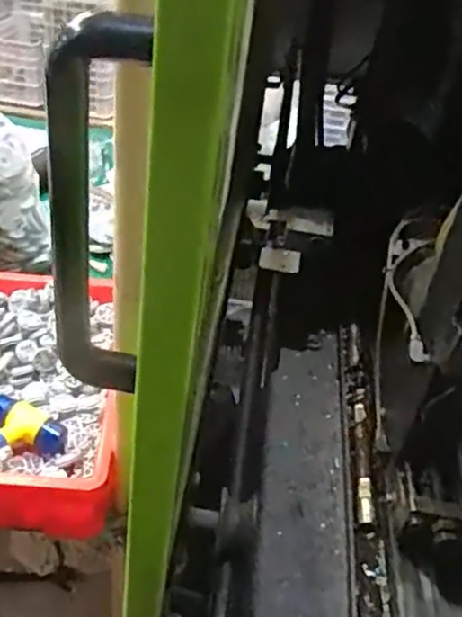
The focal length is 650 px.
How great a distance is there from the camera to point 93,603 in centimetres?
83.7

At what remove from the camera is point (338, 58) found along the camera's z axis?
1718mm

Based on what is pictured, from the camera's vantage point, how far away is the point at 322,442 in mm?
734

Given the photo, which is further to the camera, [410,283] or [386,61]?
[386,61]

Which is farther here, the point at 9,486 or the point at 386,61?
the point at 386,61

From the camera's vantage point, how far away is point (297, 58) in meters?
1.808

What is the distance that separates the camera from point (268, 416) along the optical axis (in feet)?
2.544

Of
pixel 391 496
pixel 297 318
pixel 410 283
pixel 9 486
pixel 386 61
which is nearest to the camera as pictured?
pixel 9 486

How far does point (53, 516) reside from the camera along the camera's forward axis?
60.0 centimetres

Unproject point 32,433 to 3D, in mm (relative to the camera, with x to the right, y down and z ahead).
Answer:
(-214, 134, 676)

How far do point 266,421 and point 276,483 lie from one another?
0.106m

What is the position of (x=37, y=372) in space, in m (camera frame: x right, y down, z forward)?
(-0.240, 0.079, 0.780)

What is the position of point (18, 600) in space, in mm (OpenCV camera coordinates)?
(-285, 391, 833)

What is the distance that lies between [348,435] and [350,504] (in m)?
0.093

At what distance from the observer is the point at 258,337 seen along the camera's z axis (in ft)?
2.489

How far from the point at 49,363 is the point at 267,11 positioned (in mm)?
1284

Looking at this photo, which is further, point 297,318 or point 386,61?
point 297,318

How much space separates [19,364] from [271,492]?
34.5 centimetres

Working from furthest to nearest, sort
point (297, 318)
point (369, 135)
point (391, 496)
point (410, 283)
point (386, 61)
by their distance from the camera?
point (297, 318), point (369, 135), point (386, 61), point (410, 283), point (391, 496)

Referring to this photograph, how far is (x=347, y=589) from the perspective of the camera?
0.591 m

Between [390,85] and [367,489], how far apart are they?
0.661 m

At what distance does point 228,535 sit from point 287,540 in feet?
0.499

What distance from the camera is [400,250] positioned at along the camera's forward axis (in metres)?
0.754
